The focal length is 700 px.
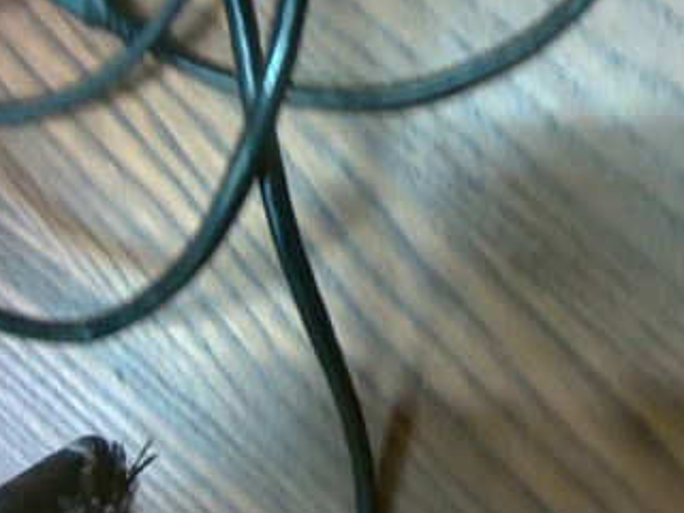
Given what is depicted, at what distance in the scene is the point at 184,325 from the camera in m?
0.168

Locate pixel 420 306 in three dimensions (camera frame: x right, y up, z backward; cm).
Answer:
(1.7, -1.1, -15.1)

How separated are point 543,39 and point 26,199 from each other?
127 mm

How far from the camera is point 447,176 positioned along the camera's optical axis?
14.5 centimetres

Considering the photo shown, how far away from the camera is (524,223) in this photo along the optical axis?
0.142 meters

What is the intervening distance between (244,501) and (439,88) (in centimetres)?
10.5

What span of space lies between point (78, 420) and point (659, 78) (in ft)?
0.509

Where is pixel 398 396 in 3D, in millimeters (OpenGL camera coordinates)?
(13, -31, -154)

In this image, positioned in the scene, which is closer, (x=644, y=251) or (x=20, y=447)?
(x=644, y=251)

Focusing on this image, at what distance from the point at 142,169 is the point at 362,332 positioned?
63mm

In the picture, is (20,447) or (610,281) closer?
(610,281)

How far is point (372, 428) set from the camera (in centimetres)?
15.7

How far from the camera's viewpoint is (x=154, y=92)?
16.3cm

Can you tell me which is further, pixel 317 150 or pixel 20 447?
pixel 20 447

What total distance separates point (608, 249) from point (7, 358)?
0.479ft

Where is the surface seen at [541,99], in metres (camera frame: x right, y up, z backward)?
(0.041, 0.032, -0.138)

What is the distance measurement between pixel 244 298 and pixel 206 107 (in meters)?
0.044

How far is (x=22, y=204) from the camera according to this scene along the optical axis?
177mm

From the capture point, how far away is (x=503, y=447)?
0.149 metres

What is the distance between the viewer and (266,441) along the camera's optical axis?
16.5cm

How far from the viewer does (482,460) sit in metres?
0.151
